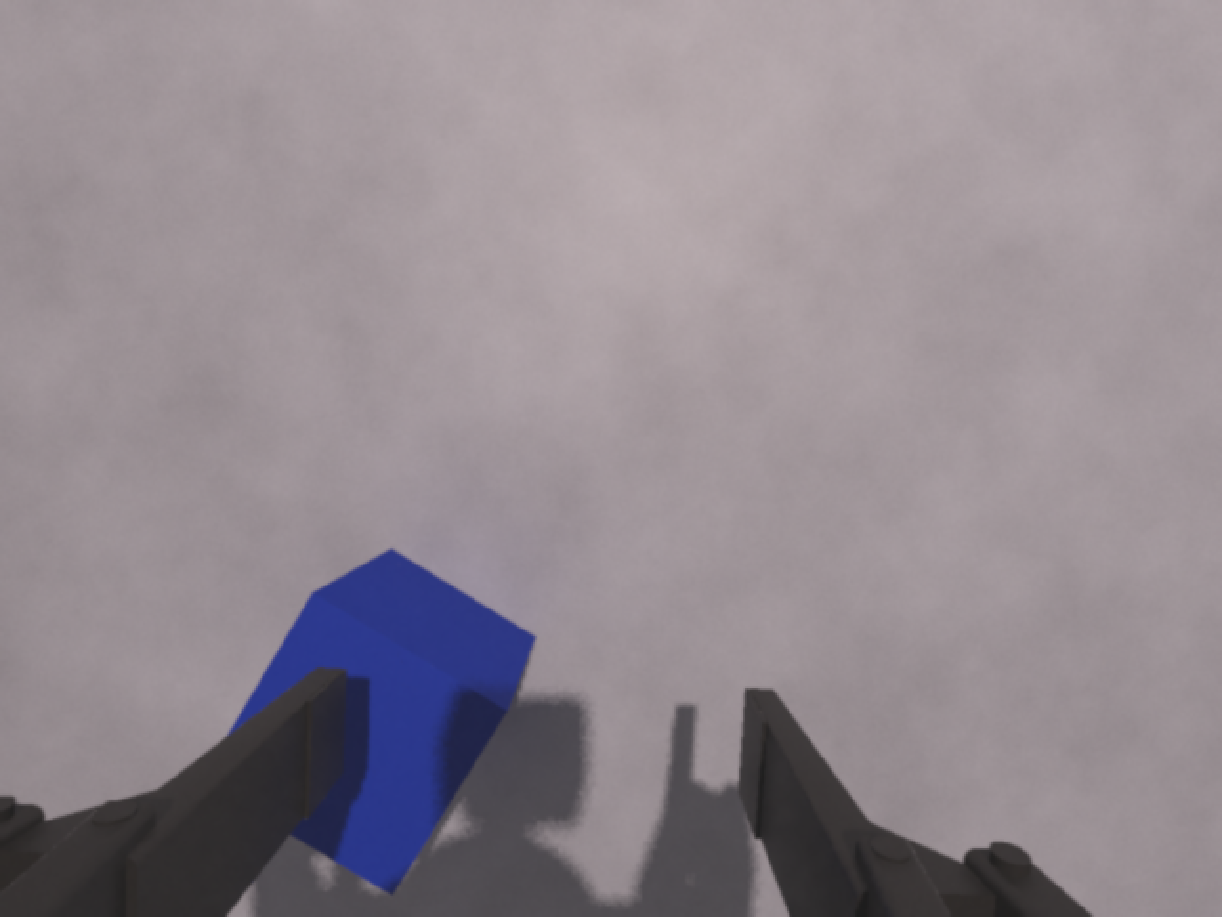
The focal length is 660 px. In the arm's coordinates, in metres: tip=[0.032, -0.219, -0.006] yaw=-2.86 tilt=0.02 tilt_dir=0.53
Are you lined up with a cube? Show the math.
Cube: pixel (400, 705)
Where the gripper would land: (570, 618)
Offset right in the picture ≈ -0.037 m
Offset up in the picture ≈ -0.007 m
Picture right, in the arm's axes = (cos(yaw), sin(yaw)) = (cos(-2.86), sin(-2.86)) = (-0.961, -0.278)
Picture up, in the arm's axes = (-sin(yaw), cos(yaw)) = (0.278, -0.961)
Move = offset right * picture right + offset up * picture up = -0.037 * (-0.961, -0.278) + (-0.007) * (0.278, -0.961) = (0.034, 0.017) m
Goal = tip + move = (0.032, -0.219) + (0.034, 0.017) = (0.066, -0.202) m
Length of the move = sqrt(0.034^2 + 0.017^2) = 0.038 m
Lined up (within 0.02 m)? 0.038 >= 0.02, so no
